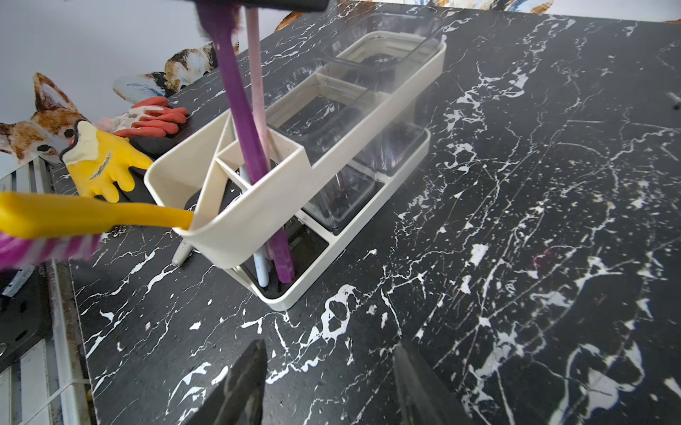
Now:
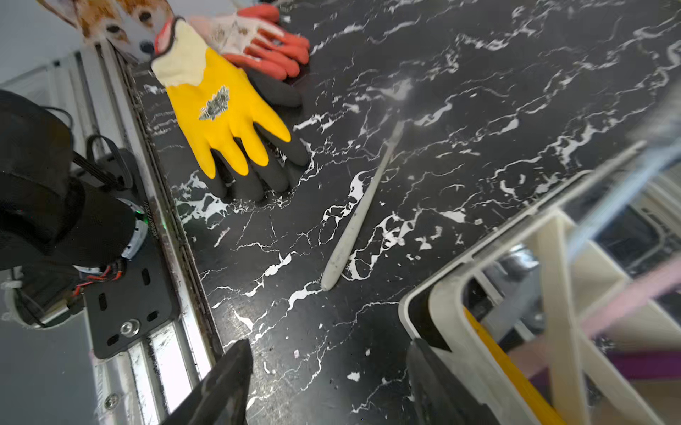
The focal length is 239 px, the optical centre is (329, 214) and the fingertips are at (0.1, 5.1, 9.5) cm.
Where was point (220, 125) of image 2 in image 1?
[102, 176]
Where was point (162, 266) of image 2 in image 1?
[42, 295]
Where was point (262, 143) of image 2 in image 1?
[132, 177]
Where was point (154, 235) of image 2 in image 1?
[40, 274]
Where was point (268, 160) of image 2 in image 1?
[134, 185]
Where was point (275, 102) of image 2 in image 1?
[152, 151]
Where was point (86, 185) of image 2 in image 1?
out of view
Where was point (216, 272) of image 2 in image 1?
[90, 285]
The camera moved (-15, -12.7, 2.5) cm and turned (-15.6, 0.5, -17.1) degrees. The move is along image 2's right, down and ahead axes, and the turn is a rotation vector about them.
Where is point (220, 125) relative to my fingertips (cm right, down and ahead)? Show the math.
Match in image 1: (102, 176)
Lens distortion: small
Corrected for the turn = (102, 176) rotated by (15.6, -0.5, 17.1) degrees = (102, 26)
Parallax in x = 102 - 220 = -118 px
Pixels from centre = 102 - 329 = -227 px
Depth = (focal length * move right - pixels from centre * move ahead) / parallax = (239 * (-15) - (-227) * 2.5) / (-118) = (-3585 - (-567.5)) / (-118) = -3017.5 / (-118) = 25.6 cm
Right of the camera ~ -11.6 cm
Down from the camera ~ -8.8 cm
From the fingertips = (right, down, depth) - fingertips = (-11.6, -8.8, 25.6) - (0.1, 5.1, 9.5) = (-11.7, -13.9, 16.1) cm
Between the fingers? no
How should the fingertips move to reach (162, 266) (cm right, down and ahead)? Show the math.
Match in image 1: (42, 295)
Lens distortion: small
Corrected for the turn = (42, 295) rotated by (15.6, -0.5, 17.1) degrees = (37, 141)
Parallax in x = 37 - 162 = -125 px
Pixels from centre = 37 - 329 = -292 px
Depth = (focal length * move right - pixels from centre * move ahead) / parallax = (239 * (-15) - (-292) * 2.5) / (-125) = (-3585 - (-730)) / (-125) = -2855 / (-125) = 22.8 cm
Right of the camera ~ -15.9 cm
Down from the camera ~ 4.6 cm
From the fingertips = (right, down, depth) - fingertips = (-15.9, 4.6, 22.8) - (0.1, 5.1, 9.5) = (-16.0, -0.5, 13.3) cm
Between the fingers? no
